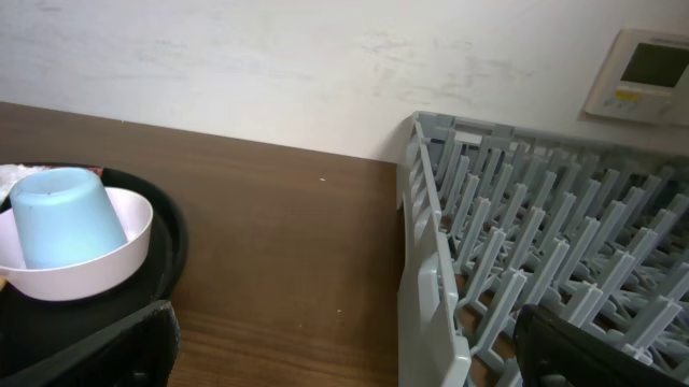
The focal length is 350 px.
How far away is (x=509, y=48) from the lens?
517 mm

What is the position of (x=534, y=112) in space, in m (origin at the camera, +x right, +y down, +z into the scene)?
(0.309, -0.128, 0.556)

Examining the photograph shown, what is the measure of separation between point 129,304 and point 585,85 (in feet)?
2.144

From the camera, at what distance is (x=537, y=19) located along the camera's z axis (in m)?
0.496

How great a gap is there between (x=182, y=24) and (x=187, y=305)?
454mm

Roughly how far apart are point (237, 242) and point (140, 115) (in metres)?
0.397

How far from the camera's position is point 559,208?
384 mm

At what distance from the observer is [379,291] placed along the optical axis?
0.346 metres

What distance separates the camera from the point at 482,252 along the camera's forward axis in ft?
1.019

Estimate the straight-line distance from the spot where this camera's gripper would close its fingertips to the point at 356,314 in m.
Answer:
0.235

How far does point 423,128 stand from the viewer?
0.552 metres

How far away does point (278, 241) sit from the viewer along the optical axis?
393mm

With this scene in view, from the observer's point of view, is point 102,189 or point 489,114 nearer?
point 102,189

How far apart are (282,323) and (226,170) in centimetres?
29.2

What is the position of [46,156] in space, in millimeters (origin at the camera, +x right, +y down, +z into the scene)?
(-416, -51, 489)

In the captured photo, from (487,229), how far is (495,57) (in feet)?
0.883

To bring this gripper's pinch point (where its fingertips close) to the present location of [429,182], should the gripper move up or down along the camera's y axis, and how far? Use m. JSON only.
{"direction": "up", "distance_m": 0.044}

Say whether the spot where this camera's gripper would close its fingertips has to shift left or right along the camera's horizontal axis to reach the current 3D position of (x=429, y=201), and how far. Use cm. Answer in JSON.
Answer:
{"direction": "right", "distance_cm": 7.5}

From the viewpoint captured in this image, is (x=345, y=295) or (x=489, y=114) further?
(x=489, y=114)

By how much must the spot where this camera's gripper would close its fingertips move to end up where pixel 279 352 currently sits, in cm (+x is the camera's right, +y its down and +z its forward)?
(-4.9, 9.1, 18.0)

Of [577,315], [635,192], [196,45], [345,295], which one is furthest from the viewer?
[196,45]

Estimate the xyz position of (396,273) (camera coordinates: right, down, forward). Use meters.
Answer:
(0.059, 0.087, 0.371)

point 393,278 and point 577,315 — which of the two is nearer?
point 577,315

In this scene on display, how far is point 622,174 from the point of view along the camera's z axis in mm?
523

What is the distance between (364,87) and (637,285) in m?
0.439

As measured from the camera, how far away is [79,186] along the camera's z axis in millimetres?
266

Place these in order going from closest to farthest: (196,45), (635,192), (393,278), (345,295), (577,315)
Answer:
(577,315)
(345,295)
(393,278)
(635,192)
(196,45)
